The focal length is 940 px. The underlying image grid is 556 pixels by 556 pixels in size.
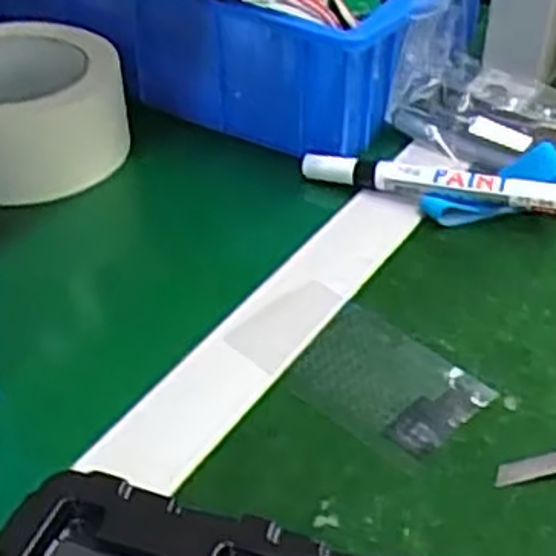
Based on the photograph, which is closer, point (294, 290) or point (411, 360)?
point (411, 360)

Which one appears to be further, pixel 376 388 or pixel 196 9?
pixel 196 9

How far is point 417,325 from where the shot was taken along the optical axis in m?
0.42

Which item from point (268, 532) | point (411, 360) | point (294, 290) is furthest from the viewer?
point (294, 290)

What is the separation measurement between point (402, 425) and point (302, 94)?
8.36 inches

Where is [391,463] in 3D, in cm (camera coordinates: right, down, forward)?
(4.4, 7.3, 36.5)

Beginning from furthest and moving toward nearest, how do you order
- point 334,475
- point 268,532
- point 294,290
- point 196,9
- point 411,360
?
1. point 196,9
2. point 294,290
3. point 411,360
4. point 334,475
5. point 268,532

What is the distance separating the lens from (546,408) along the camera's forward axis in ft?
1.26

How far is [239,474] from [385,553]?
0.215 feet

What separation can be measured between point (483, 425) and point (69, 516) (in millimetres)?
163

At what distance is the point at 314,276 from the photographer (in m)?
0.45

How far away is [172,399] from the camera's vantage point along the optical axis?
38.7 cm

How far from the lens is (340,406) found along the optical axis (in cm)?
38.6

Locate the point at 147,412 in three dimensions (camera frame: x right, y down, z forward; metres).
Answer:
(-0.051, 0.054, 0.381)

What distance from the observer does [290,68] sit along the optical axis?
0.50m

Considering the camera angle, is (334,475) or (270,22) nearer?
(334,475)

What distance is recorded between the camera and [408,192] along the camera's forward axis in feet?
1.61

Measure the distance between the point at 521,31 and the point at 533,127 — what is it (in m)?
0.52

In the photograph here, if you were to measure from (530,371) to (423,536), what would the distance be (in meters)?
0.10

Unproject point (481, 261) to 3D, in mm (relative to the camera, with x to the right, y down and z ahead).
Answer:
(100, -8, 457)

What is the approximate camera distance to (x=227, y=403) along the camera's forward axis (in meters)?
0.39

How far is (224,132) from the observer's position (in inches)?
21.66

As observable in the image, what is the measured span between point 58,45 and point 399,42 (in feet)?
0.62
